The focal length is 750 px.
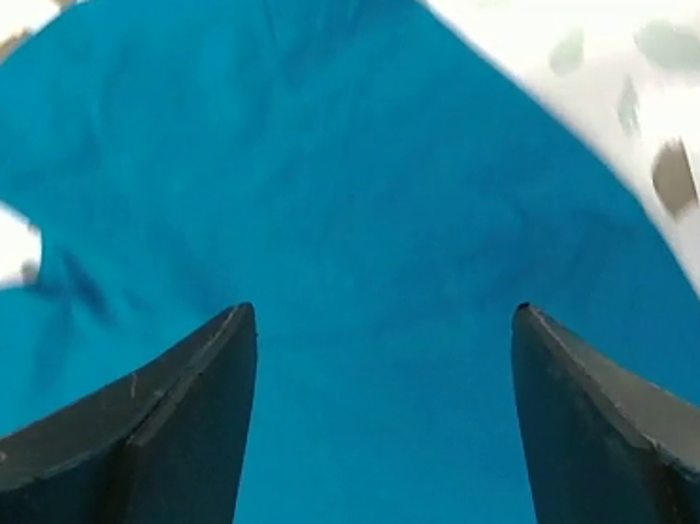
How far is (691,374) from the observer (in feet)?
0.703

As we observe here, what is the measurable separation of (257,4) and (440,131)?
0.232 feet

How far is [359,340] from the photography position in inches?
9.58

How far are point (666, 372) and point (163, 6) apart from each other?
0.638ft

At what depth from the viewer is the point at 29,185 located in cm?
26.8

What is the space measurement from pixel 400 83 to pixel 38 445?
0.168 metres

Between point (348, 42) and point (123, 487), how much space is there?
176 millimetres

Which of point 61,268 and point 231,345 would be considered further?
point 61,268

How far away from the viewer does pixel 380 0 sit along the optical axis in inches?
8.77

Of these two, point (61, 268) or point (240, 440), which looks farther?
point (61, 268)

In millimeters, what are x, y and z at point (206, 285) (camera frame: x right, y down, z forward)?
(-49, 8, 256)

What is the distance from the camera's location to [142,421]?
0.296 feet

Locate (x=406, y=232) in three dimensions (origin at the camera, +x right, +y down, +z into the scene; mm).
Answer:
(18, -9, 232)

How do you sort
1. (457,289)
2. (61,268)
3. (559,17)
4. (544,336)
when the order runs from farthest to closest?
(61,268) → (457,289) → (559,17) → (544,336)

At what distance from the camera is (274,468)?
0.854 feet

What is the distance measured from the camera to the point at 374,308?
24.0 cm

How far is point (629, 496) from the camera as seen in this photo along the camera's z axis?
78 mm

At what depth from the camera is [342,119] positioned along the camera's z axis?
23.2 centimetres

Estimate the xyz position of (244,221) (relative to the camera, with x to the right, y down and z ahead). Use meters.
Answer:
(-0.035, -0.014, 0.248)

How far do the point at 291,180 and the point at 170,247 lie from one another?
0.051 m

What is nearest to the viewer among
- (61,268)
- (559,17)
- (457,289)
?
(559,17)

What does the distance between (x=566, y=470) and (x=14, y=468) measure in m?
0.072

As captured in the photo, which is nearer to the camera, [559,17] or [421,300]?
[559,17]
